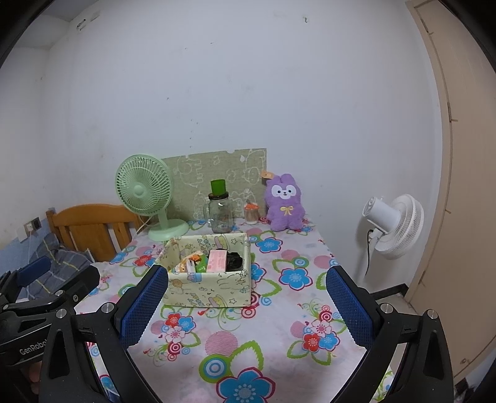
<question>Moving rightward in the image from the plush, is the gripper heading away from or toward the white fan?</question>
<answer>Toward.</answer>
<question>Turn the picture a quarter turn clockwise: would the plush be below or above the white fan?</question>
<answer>Above.</answer>
